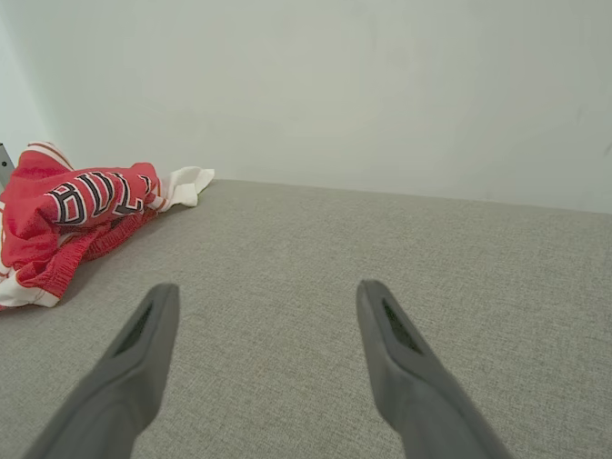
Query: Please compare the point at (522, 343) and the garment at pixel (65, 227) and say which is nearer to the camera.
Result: The point at (522, 343)
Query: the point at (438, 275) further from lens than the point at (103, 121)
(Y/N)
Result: N
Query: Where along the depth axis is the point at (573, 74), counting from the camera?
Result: About 49.6 cm
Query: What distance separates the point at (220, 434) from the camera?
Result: About 21.7 cm
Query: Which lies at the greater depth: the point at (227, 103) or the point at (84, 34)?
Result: The point at (84, 34)
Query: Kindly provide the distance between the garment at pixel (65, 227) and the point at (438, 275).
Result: About 32.3 cm
